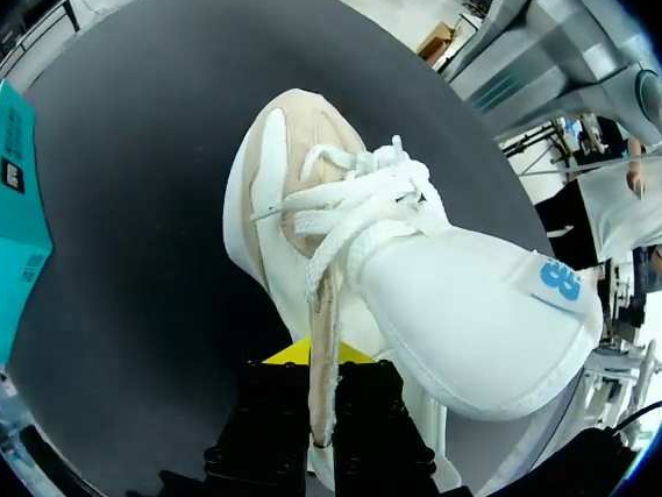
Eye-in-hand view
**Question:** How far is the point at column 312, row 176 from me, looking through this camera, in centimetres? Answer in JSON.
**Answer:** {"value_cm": 11.0}

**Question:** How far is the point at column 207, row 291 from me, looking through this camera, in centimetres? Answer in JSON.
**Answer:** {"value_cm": 21.1}

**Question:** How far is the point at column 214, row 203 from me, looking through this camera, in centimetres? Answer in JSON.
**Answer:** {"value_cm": 22.3}

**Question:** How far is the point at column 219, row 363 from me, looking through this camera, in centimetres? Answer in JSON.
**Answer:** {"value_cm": 20.4}

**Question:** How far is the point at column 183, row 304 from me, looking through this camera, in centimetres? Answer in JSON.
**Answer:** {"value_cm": 20.2}

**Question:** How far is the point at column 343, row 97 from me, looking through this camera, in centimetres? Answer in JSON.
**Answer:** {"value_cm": 28.1}

